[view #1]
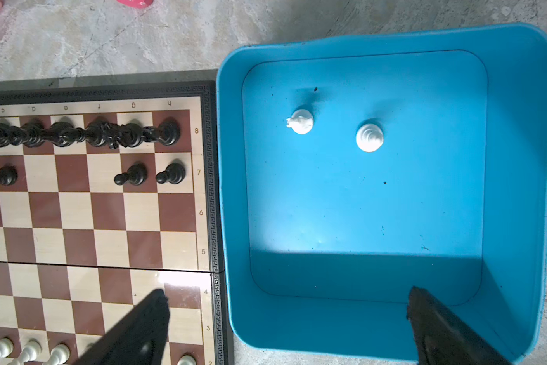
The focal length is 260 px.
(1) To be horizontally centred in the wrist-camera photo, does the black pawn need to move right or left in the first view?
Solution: right
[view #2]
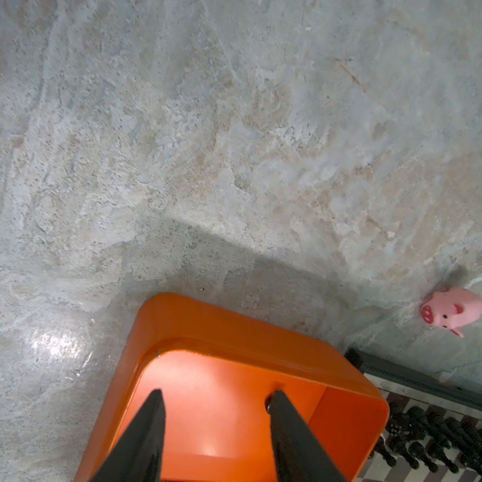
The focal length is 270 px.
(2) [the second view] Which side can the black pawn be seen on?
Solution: right
